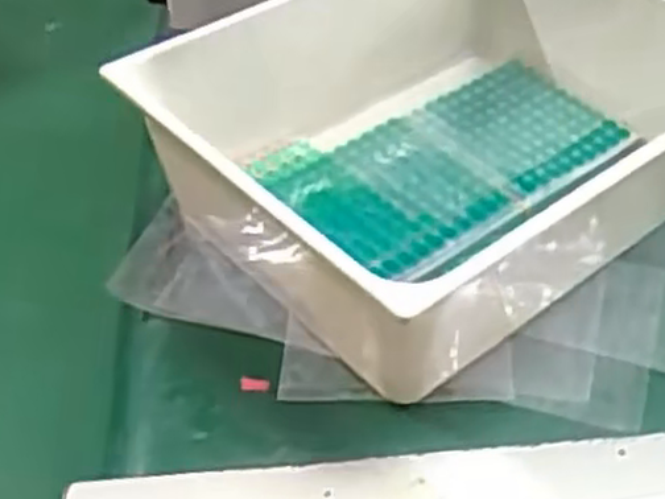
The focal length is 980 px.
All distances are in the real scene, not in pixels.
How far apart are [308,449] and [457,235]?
0.186 metres

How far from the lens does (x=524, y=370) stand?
0.586m

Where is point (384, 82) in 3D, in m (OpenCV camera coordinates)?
(0.042, -0.133, 0.778)

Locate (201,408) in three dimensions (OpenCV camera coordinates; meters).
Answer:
(-0.076, 0.093, 0.577)

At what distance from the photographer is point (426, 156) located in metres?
0.704

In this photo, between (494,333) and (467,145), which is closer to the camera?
(494,333)

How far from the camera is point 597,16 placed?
744 mm

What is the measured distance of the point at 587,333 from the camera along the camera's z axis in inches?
23.54

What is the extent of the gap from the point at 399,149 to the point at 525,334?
189mm

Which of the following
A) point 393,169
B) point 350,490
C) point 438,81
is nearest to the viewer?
point 350,490

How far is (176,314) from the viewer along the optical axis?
0.641 meters

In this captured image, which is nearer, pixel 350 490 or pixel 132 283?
pixel 350 490

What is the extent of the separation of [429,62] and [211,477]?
390mm

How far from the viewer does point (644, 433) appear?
1.807 ft

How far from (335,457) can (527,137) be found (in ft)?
1.044

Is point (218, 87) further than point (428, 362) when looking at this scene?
Yes

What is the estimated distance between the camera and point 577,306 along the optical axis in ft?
2.026

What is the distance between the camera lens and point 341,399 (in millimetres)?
577

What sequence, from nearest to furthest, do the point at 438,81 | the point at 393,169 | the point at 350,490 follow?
the point at 350,490, the point at 393,169, the point at 438,81

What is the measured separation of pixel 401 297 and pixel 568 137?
30.8cm

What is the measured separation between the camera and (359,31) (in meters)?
0.739

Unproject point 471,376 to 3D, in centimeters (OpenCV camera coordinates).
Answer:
(8.4, 7.7, 58.4)

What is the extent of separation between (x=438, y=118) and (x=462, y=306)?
231 mm
